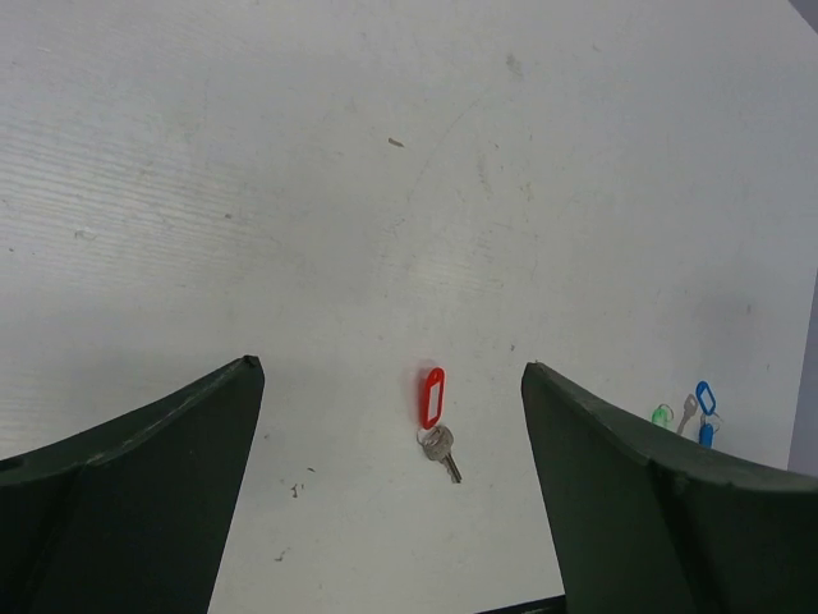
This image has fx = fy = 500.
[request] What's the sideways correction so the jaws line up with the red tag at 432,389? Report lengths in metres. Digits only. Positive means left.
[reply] -0.022
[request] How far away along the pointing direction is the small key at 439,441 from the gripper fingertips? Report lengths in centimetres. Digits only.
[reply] 8.2
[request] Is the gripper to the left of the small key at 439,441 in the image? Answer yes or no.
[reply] Yes
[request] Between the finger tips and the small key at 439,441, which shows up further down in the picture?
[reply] The small key at 439,441
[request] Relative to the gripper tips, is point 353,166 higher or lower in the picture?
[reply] Higher
